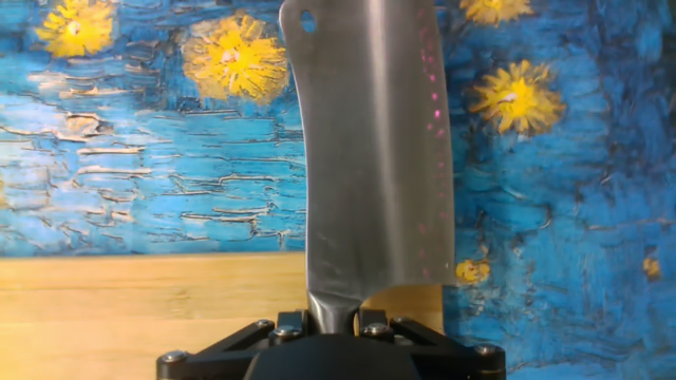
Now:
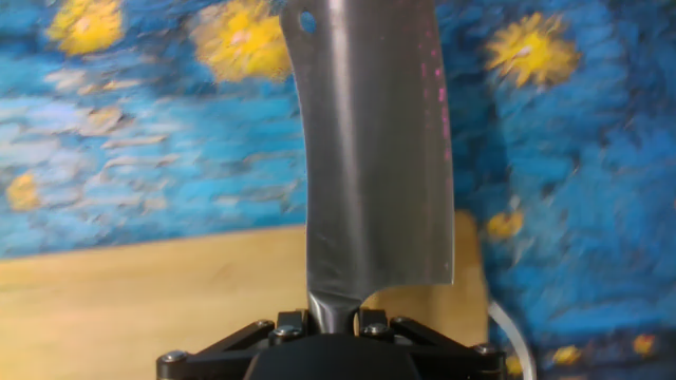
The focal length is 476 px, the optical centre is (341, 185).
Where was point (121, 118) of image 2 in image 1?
[100, 126]
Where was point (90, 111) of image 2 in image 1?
[69, 115]
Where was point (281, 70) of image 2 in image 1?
[267, 92]
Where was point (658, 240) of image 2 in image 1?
[625, 299]
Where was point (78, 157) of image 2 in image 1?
[51, 161]
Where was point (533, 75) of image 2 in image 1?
[516, 122]
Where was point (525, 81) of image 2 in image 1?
[507, 127]
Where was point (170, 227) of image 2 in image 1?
[137, 240]
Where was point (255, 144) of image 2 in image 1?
[232, 164]
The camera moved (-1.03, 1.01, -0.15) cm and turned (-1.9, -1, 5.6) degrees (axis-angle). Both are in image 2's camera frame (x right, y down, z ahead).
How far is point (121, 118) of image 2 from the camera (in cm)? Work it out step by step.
In image 1: (100, 126)
Lens distortion: small
Without the rotation = (100, 126) rotated by (1.9, 1, -5.6) degrees = (104, 134)
Disparity in x = 104 - 121 = -17 px
Pixels from centre = 104 - 341 = -237 px
Depth = (focal length · move right - pixels from centre · move ahead) / disparity = (476 · (-1.03) - (-237) · (-0.15)) / (-17) = (-490.28 - 35.55) / (-17) = -525.83 / (-17) = 30.9 cm
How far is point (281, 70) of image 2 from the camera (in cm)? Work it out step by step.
In image 1: (267, 92)
Lens distortion: small
Without the rotation = (267, 92) rotated by (1.9, 1, -5.6) degrees = (265, 83)
Disparity in x = 265 - 281 = -16 px
Pixels from centre = 265 - 341 = -76 px
Depth = (focal length · move right - pixels from centre · move ahead) / disparity = (476 · (-1.03) - (-76) · (-0.15)) / (-16) = (-490.28 - 11.4) / (-16) = -501.68 / (-16) = 31.4 cm
